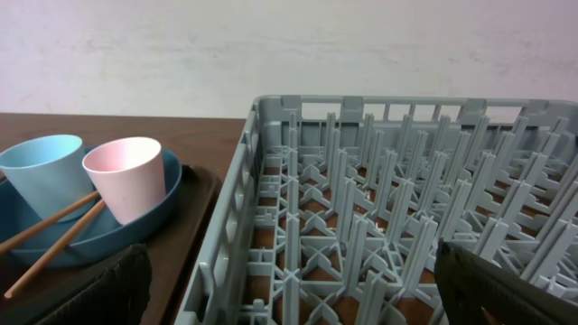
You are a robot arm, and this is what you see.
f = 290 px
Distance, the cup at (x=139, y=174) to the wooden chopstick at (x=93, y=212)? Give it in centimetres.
~6.8 cm
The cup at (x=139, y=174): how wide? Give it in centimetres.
~7.2 cm
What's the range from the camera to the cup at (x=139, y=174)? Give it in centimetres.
~29.2 cm
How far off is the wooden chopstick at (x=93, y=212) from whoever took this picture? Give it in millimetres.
~303 mm
